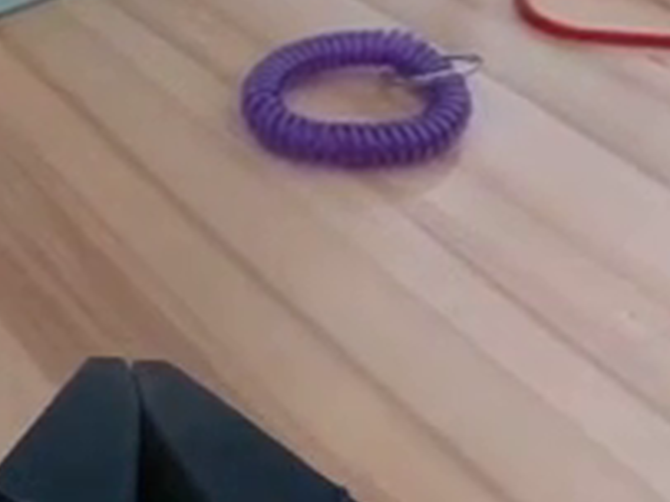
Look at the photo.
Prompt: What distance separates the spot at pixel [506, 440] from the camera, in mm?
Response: 205 millimetres

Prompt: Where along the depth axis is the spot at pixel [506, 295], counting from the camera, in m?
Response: 0.233 metres

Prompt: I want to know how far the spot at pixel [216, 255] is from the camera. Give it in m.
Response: 0.229 metres

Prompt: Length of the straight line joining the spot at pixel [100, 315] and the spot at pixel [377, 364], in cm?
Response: 5.4 centimetres

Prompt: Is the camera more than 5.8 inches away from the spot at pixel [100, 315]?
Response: Yes

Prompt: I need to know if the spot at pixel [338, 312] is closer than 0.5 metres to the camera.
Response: Yes

